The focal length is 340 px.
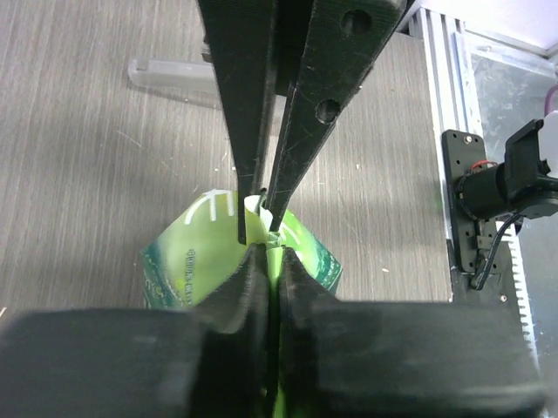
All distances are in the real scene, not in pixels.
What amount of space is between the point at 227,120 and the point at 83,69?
30.1 centimetres

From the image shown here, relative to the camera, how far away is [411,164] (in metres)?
0.453

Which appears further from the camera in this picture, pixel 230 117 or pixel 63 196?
pixel 63 196

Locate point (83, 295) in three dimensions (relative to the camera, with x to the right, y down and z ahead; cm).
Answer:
(-17.0, 7.3, 29.4)

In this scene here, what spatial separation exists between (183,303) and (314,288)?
0.345ft

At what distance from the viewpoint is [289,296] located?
0.086 metres

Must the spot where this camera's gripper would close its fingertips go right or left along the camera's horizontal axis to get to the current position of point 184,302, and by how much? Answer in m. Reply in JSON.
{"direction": "left", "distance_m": 0.045}

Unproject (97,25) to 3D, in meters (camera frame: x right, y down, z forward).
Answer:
(-0.192, -0.195, 0.356)

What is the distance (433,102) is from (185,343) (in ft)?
1.796

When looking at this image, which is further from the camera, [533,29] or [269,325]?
[533,29]

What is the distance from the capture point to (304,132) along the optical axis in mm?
124

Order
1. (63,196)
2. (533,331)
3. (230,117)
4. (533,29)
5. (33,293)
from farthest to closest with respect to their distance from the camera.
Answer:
(533,29) > (533,331) > (63,196) > (33,293) > (230,117)

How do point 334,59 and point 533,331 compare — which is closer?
point 334,59

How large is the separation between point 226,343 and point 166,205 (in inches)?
12.34

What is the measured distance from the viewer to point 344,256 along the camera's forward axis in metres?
0.387

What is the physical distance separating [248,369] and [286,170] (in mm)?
91

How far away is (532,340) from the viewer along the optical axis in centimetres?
44.6

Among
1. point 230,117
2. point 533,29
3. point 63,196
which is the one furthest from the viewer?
point 533,29

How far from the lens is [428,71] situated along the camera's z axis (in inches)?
20.05

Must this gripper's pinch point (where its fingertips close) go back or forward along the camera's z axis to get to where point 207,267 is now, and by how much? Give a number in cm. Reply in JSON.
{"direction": "forward", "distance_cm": 2.1}

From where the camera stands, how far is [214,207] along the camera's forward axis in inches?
6.92

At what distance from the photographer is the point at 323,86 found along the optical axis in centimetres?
10.8

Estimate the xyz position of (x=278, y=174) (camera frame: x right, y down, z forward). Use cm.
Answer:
(0.0, -1.5, 13.8)

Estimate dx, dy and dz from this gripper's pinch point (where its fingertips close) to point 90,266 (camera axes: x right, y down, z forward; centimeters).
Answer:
(-16.4, 3.1, 15.1)

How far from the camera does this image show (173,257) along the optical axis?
18.0cm

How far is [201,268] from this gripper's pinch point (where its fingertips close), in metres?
0.043

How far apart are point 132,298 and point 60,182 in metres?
0.124
